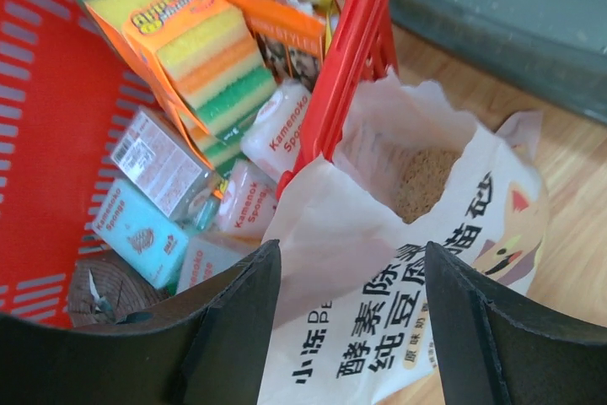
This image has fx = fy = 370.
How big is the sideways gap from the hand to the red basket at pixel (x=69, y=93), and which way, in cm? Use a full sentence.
I need to move sideways to line up with the red basket, and the move is 26.6 cm to the left.
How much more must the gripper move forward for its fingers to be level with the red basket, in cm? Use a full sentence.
Only counting the approach direction, the red basket is forward of the fingertip plane by 21.2 cm.
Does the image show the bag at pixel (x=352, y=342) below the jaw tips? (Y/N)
Y.
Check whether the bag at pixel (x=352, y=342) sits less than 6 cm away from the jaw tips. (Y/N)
N
